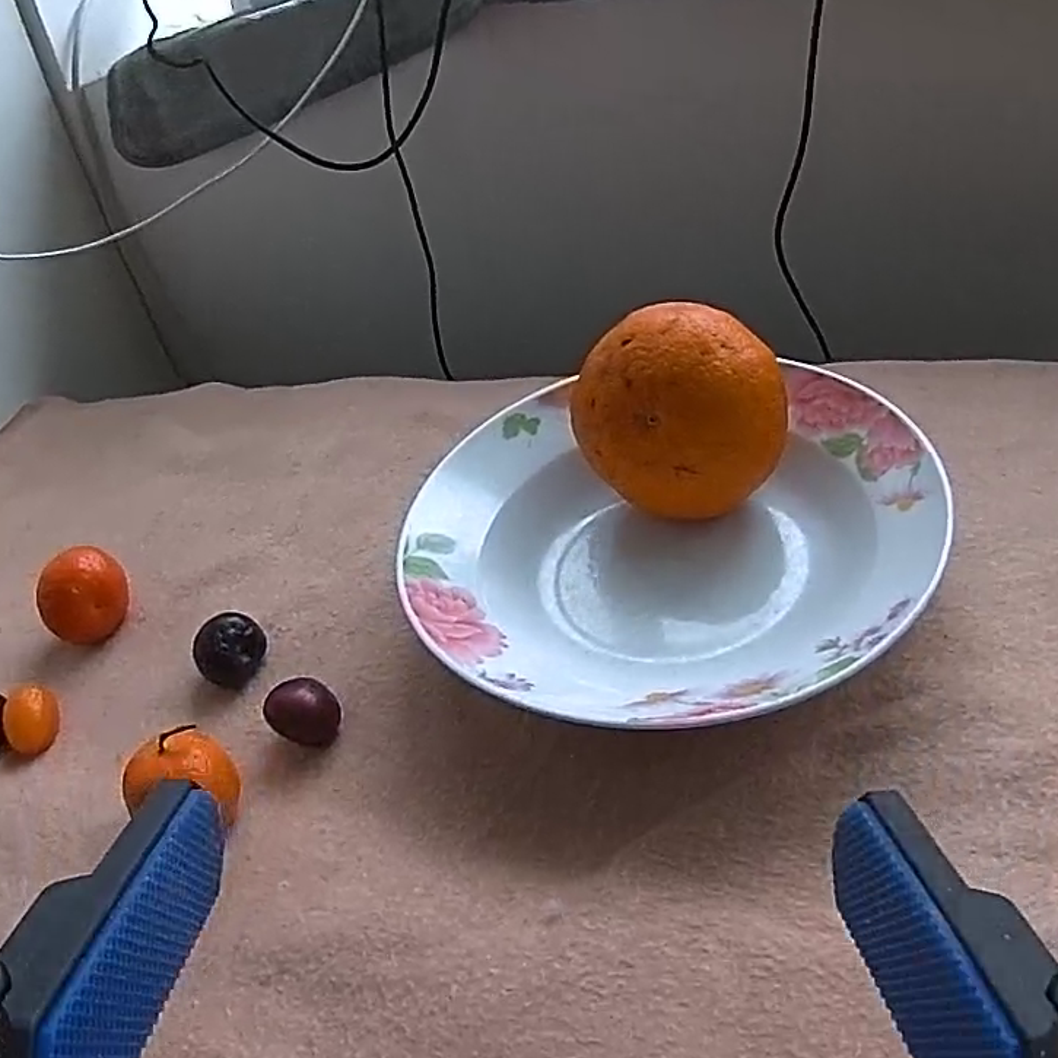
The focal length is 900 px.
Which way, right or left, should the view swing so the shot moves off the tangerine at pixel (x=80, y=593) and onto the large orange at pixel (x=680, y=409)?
Right
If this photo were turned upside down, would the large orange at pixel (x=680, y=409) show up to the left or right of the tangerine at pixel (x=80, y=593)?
Left
